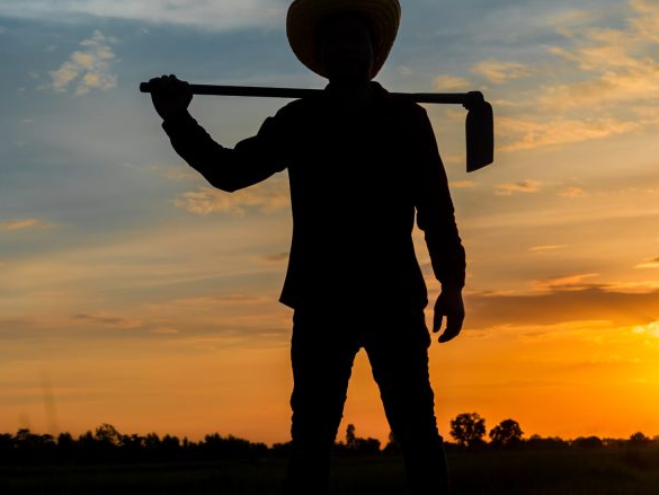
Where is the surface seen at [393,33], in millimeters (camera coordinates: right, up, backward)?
(326, 1086, -5197)

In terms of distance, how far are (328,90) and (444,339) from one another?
1.32 metres

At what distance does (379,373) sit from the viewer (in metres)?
4.64

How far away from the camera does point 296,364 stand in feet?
15.2

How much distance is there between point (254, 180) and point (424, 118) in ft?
2.84

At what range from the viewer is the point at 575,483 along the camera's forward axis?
1834 cm

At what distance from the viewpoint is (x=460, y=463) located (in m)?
20.3

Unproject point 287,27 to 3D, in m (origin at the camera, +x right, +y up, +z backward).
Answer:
(-0.21, 1.12, -5.22)

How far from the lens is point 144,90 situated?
201 inches

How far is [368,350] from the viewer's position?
184 inches

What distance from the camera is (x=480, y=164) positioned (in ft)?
18.4

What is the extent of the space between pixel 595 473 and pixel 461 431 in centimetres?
4442

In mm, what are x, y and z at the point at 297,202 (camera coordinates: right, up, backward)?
(-147, 212, -4812)

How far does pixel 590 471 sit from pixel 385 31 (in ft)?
55.4

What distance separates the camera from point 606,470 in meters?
20.3

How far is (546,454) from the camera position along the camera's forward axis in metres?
22.7
